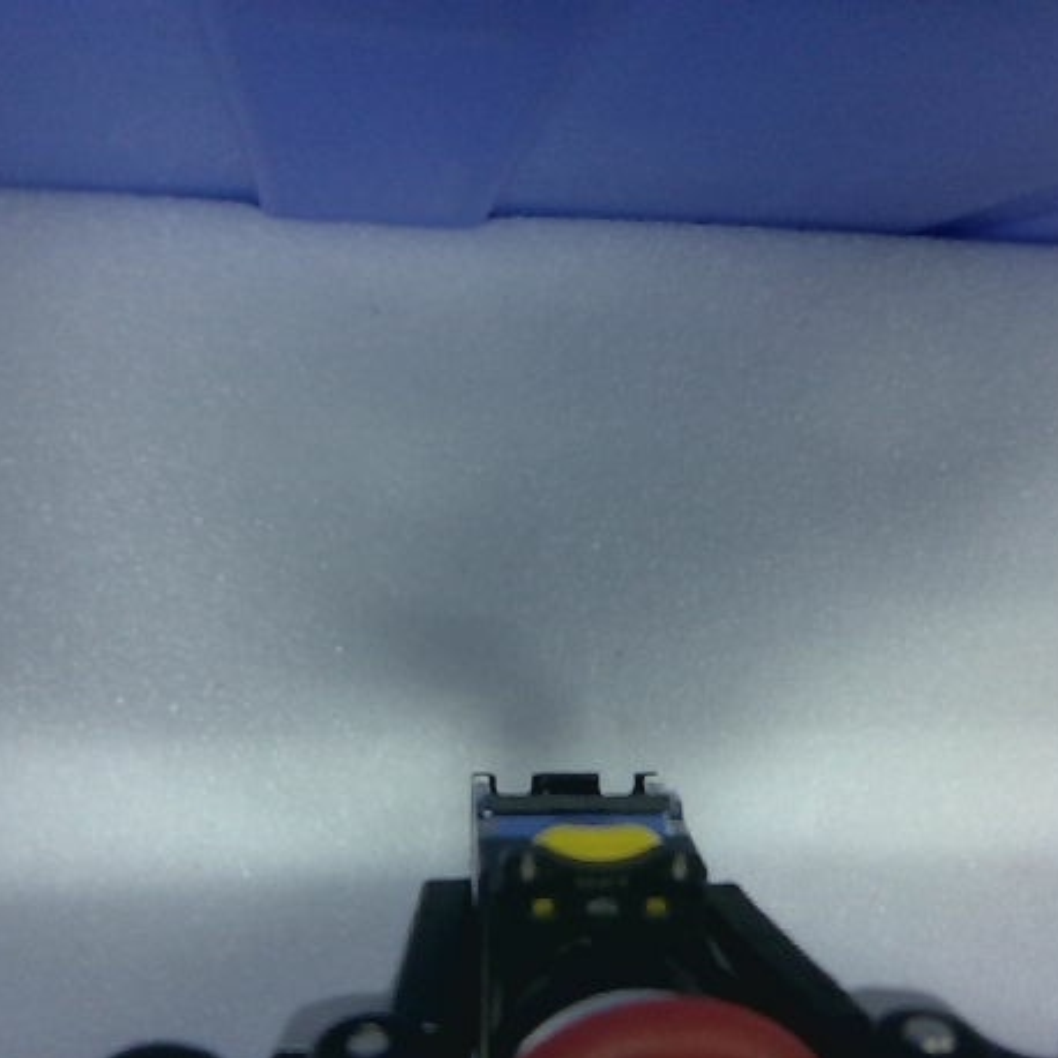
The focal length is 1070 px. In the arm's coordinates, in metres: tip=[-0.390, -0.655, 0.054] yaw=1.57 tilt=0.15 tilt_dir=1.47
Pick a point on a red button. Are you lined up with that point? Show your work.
Red button: pixel (652, 1052)
Spot straight below the gripper: (553, 882)
Gap right in the picture ≈ -0.006 m, ignoring height (the point only appears right of the landing spot because of the viewpoint)
Gap up in the picture ≈ 0.018 m, ignoring height (the point only appears below the landing spot because of the viewpoint)
Picture right, in the arm's axes = (cos(yaw), sin(yaw)) = (cos(1.57), sin(1.57)) = (0.001, 1.000)
Picture up, in the arm's axes = (-sin(yaw), cos(yaw)) = (-1.000, 0.001)
Move = gap right · picture right + gap up · picture up = -0.006 · (0.001, 1.000) + 0.018 · (-1.000, 0.001) = (-0.018, -0.006) m
New position = tip + move = (-0.390, -0.655) + (-0.018, -0.006) = (-0.408, -0.661) m
Length of the move = √((-0.018)² + (-0.006)²) = 0.019 m
Lined up (within 0.02 m)? 0.019 < 0.02, so yes
